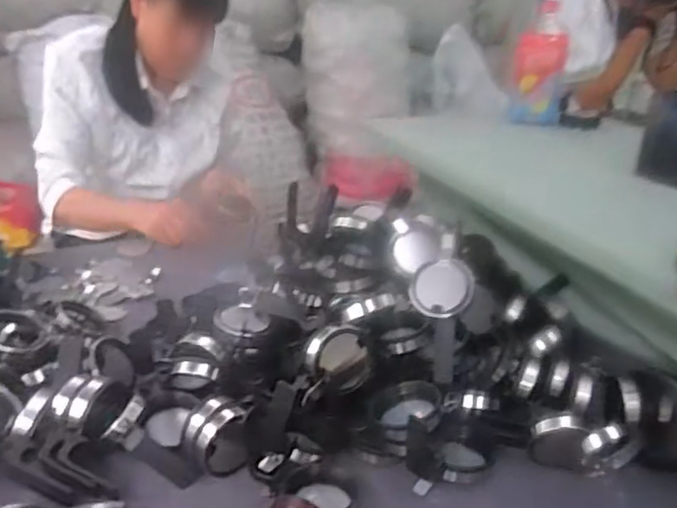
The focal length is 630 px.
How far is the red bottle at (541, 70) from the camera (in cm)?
119.4
